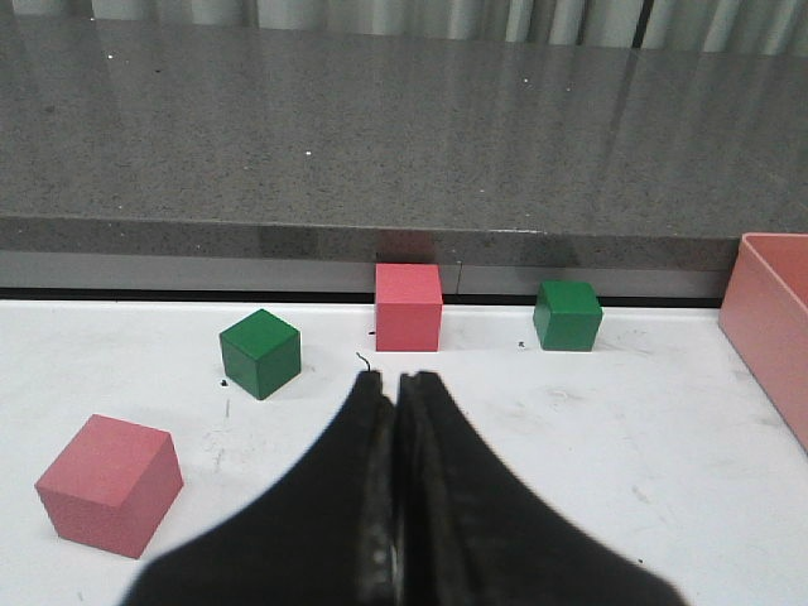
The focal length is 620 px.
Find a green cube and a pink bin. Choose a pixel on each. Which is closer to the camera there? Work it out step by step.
Green cube: pixel (259, 346), depth: about 50.9 cm
Pink bin: pixel (764, 309), depth: about 56.1 cm
Compare the depths: 50.9 < 56.1
Closer to the camera: green cube
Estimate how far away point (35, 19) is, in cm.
103.2
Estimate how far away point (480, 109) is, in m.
0.84
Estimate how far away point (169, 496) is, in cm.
43.8
